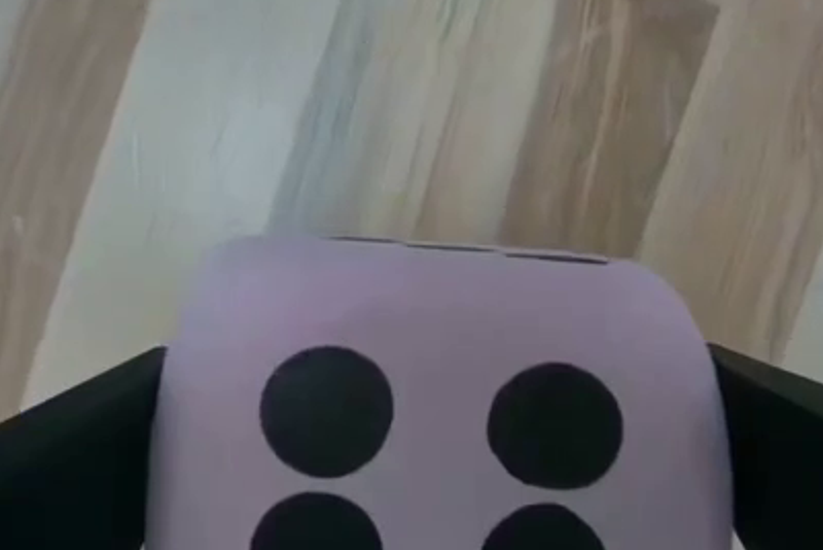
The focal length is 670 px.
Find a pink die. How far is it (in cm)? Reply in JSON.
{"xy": [441, 441], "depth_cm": 8.2}
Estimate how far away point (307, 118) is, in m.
0.160
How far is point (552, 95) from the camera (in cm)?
16.0
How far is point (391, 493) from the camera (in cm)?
8.2
